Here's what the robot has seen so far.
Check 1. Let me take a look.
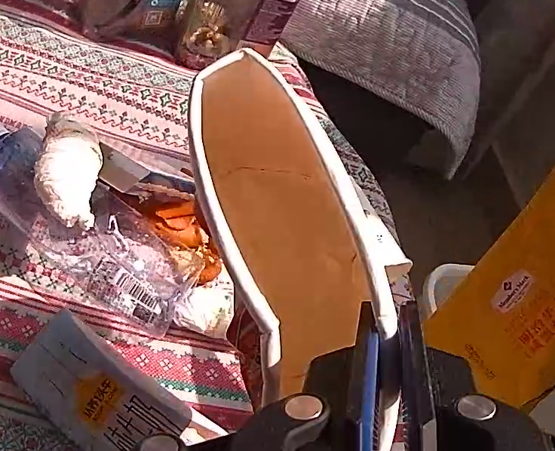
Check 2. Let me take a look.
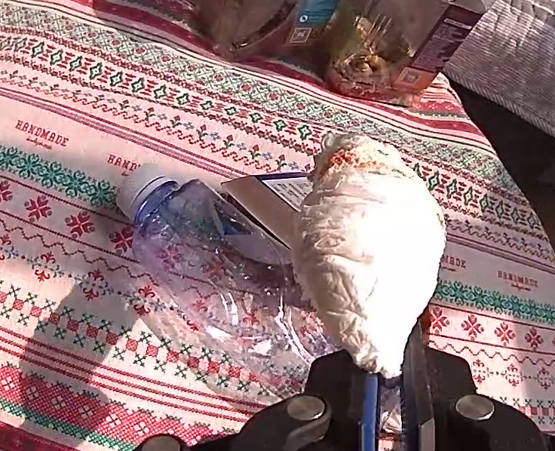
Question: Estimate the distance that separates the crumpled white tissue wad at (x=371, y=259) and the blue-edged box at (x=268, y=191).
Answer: 14.8 cm.

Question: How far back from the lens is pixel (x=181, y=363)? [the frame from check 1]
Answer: 26.9 cm.

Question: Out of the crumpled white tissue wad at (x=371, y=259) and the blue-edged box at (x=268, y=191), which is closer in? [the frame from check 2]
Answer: The crumpled white tissue wad.

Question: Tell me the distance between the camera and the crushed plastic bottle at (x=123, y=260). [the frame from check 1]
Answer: 28.9 cm.

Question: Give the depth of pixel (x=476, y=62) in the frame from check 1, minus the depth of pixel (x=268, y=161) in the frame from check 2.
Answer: 20.6 cm.

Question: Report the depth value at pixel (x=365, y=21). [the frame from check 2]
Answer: 32.0 cm.

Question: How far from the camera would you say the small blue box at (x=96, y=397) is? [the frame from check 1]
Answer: 20.9 cm.

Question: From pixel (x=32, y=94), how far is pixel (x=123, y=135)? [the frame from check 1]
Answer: 8.6 cm.

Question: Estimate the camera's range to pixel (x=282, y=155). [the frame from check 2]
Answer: 31.1 cm.

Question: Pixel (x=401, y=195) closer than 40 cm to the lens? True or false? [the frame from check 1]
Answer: False.

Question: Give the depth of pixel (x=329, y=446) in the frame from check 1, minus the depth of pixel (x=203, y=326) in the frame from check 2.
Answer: -16.9 cm.

